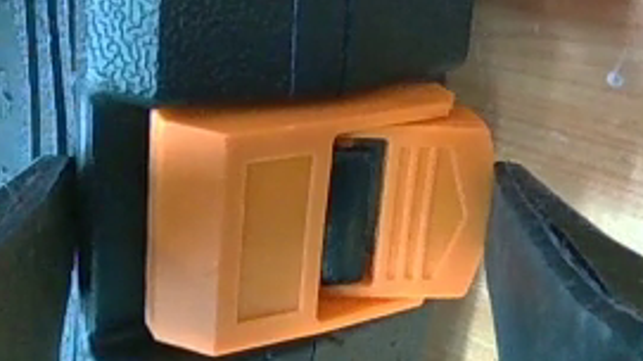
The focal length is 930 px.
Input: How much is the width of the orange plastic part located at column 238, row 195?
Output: 3.3 cm
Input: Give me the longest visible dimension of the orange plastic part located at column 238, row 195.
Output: 4.9 cm
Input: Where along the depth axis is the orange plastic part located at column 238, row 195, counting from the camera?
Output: 12.0 cm
